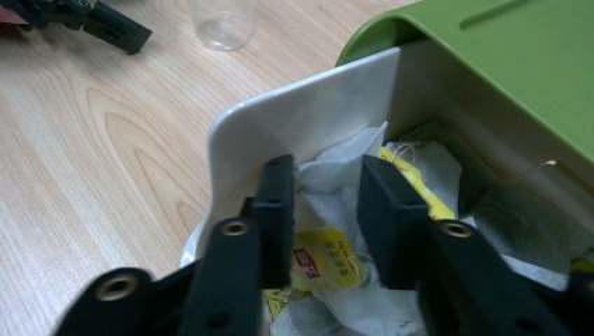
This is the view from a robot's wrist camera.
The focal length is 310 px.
distance camera to pixel <132, 52> (cm): 24.0
the white box at <294, 126> vs pixel <51, 315> nearer: white box at <294, 126>
depth to pixel <199, 202> (cm): 18.4
pixel <273, 135> depth value (cm): 8.9
